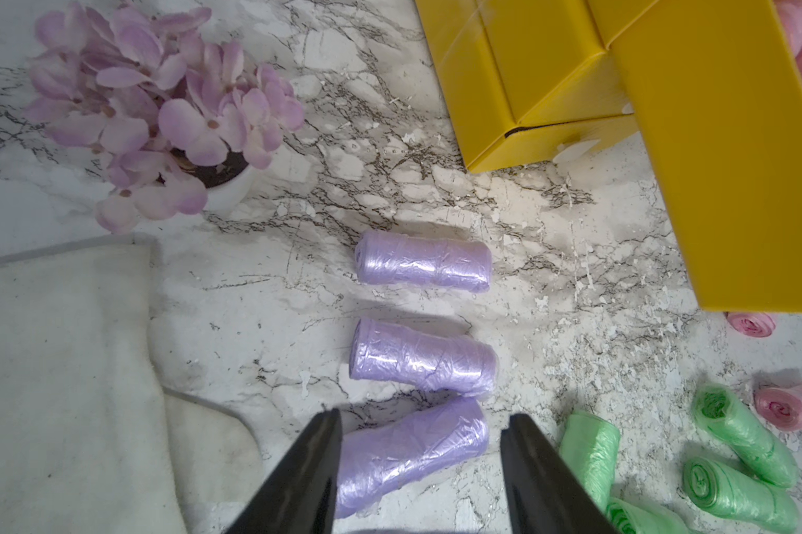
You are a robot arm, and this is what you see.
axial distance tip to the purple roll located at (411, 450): 7.3 cm
